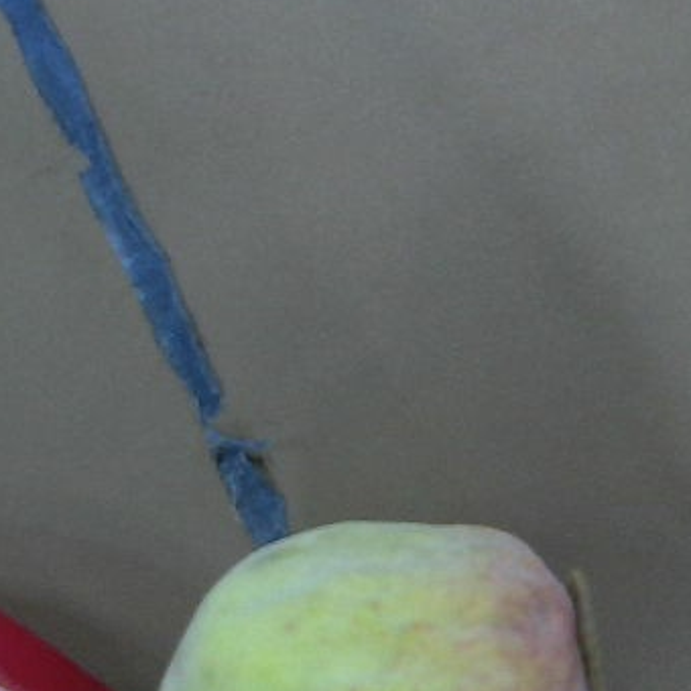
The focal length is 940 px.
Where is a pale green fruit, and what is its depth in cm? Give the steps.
Location: (358, 635)
Opposite edges: (185, 635), (574, 635)
Apparent span = 574 − 185 = 389 px
True span ≈ 5.3 cm
Distance = focal length × true span / apparent span = 940 × 5.3 / 389 = 12.8 cm
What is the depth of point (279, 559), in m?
0.137
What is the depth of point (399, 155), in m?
0.186
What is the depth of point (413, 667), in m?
0.114
